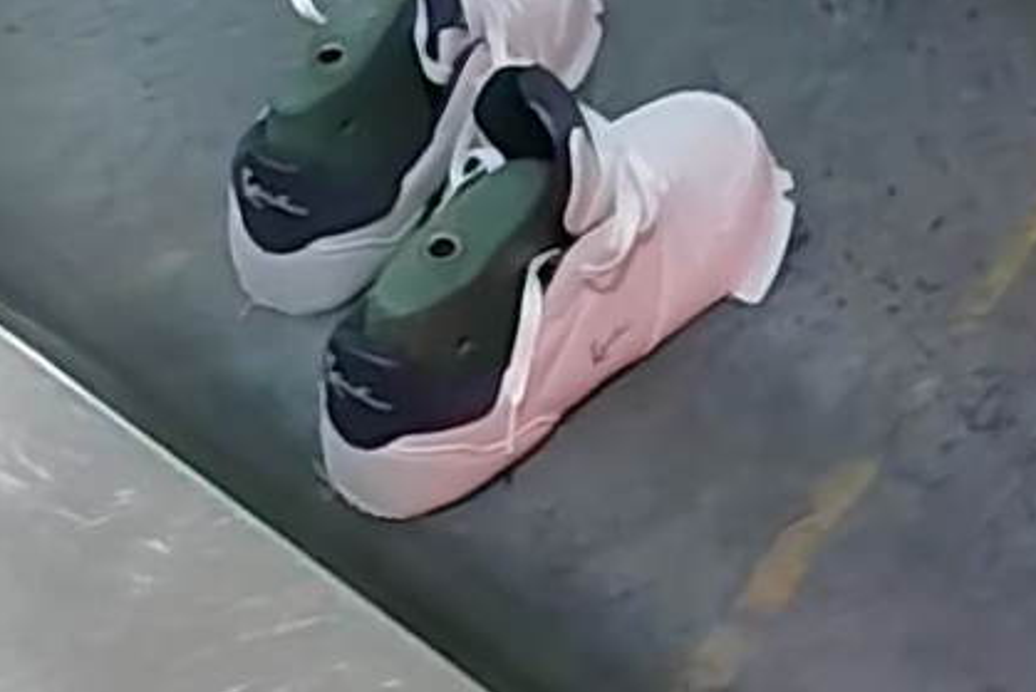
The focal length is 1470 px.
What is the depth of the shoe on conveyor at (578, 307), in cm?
66.4
